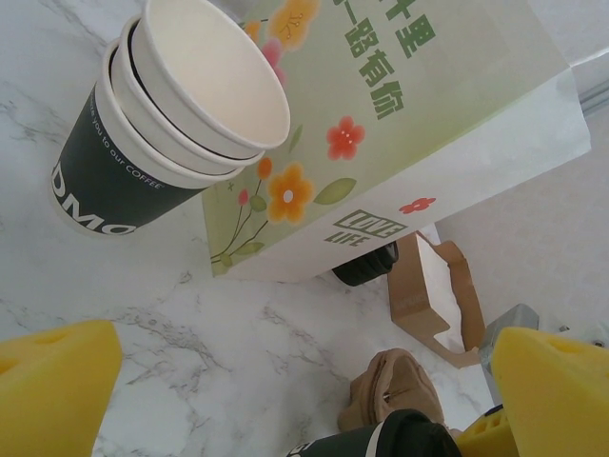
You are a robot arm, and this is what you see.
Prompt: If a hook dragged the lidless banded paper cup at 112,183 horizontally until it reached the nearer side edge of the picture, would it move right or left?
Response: Left

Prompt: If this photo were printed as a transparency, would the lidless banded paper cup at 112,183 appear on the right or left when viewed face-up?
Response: Left

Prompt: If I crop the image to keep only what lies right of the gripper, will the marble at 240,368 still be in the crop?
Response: No

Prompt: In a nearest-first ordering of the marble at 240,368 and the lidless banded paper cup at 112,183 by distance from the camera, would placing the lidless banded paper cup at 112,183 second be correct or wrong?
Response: Wrong

